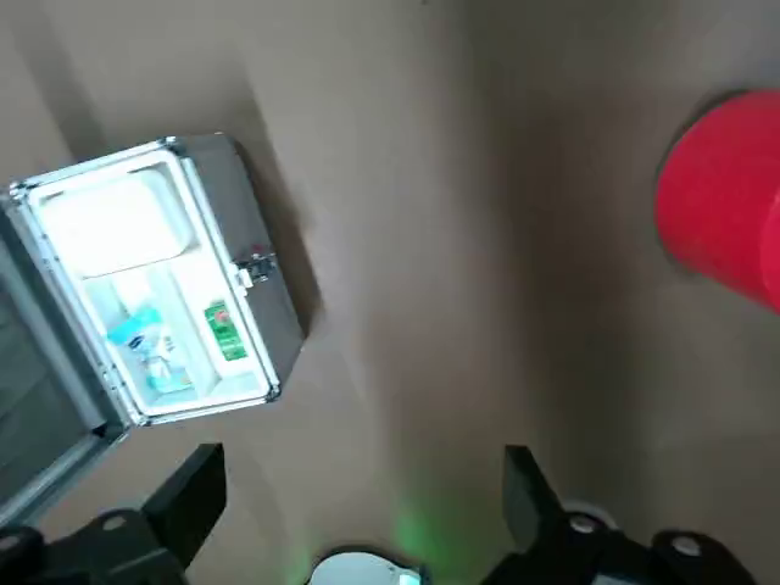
What direction, left or right, puts the gripper in line with the can at (725, 226)?

right

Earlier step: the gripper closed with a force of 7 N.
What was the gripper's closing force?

7 N

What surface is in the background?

A plain brownish-beige surface

How far is it, along the gripper's heading, from the fingertips to the can at (725, 226)? Give it in centimeters. Round it. Digits only.

24

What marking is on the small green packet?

A reddish spot near one end

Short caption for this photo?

Open metal-edged case below a robot gripper

